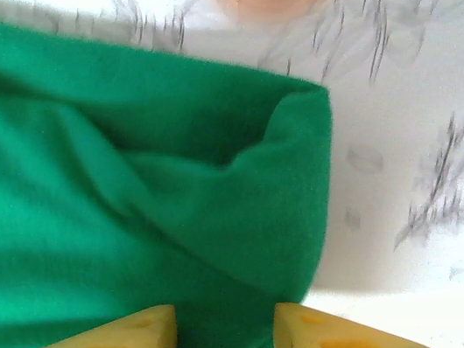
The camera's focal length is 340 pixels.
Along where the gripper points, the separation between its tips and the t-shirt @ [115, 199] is 12 mm.
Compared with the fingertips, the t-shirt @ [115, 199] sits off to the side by 29 mm left.
